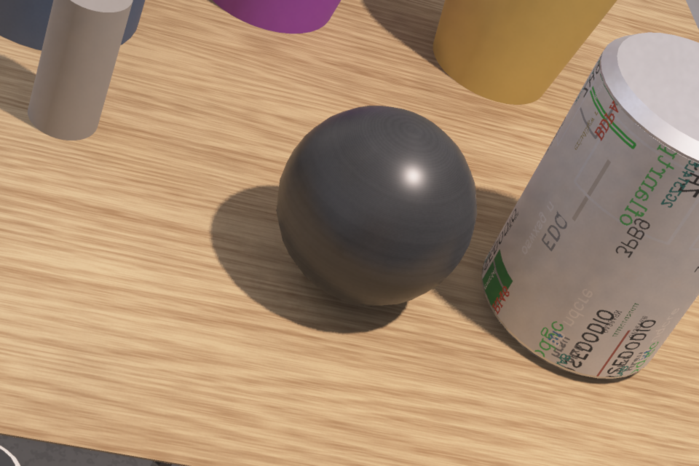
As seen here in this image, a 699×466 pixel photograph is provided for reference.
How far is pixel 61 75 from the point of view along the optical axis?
0.471 meters

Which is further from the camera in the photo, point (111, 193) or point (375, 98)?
point (375, 98)

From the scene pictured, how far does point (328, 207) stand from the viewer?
435 mm

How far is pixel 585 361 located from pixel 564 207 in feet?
0.201

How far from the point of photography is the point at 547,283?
1.543 ft

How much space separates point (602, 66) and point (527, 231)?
67 mm

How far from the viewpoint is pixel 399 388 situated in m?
0.455

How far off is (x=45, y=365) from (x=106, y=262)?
0.173 ft

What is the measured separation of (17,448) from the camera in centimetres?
38.6

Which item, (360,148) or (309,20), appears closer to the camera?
(360,148)

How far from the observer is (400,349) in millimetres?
469

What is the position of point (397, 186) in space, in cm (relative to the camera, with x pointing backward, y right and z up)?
(-43.2, 1.6, 1.5)

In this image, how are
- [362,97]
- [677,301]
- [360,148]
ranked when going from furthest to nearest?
[362,97], [677,301], [360,148]

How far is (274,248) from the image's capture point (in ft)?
1.593

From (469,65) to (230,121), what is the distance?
5.03 inches

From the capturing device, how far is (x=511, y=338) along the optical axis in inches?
19.45

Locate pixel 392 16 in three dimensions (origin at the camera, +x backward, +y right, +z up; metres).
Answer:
(-0.636, 0.021, 0.104)

